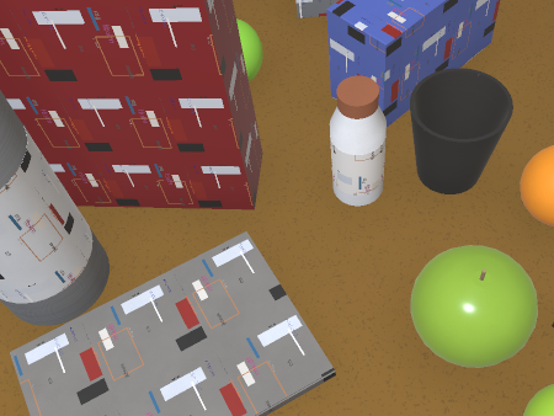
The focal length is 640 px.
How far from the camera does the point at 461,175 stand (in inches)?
19.84

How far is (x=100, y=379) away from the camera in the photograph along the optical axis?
46.0 cm

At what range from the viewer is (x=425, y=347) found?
457 millimetres

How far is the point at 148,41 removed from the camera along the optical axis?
403 millimetres

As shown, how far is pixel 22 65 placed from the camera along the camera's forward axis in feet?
1.417

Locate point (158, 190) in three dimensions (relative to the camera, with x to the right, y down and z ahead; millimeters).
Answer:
(-99, -14, 535)

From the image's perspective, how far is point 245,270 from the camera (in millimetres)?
501

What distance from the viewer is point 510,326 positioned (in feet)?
1.287

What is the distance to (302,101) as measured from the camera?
61.2cm

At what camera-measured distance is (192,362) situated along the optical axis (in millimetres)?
460
